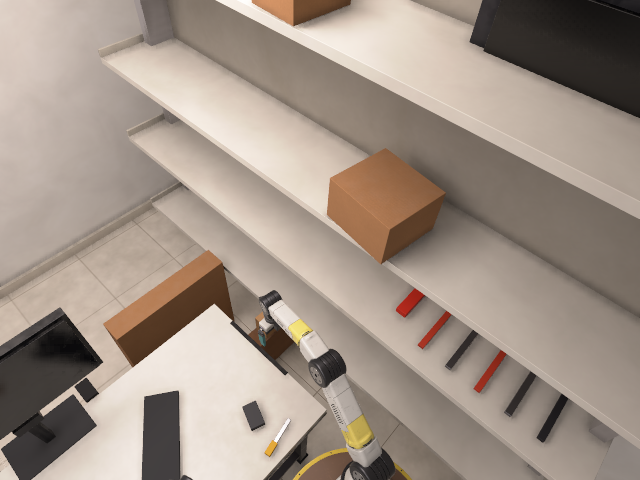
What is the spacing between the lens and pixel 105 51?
7.182 ft

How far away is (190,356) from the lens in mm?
2161

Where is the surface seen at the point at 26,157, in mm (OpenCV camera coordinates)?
(-1815, -510, 2759)

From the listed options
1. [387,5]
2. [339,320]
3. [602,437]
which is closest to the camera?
[387,5]

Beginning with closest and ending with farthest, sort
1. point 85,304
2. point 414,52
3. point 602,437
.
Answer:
point 414,52, point 602,437, point 85,304

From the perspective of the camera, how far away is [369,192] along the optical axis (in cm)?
143.0

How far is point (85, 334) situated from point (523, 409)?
2.690m

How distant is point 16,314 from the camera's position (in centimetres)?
306.9

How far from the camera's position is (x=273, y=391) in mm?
2072

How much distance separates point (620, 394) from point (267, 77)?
5.732 ft

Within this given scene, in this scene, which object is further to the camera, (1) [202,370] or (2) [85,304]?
(2) [85,304]

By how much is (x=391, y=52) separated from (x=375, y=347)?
1662mm

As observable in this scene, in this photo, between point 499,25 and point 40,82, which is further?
point 40,82

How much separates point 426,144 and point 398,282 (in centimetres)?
68.2

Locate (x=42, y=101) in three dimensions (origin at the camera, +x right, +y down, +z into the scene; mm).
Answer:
(-1645, -821, 2645)

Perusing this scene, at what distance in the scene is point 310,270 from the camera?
2.033 m

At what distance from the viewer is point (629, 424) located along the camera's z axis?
3.876 ft

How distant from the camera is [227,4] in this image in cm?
131.2

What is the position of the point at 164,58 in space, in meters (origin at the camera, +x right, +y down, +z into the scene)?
(-0.772, -0.901, 2.215)

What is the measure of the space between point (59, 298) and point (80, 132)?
1.177m

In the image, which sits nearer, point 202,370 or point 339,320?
point 202,370

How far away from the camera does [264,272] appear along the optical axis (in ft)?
8.790

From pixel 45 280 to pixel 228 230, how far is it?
1504 millimetres
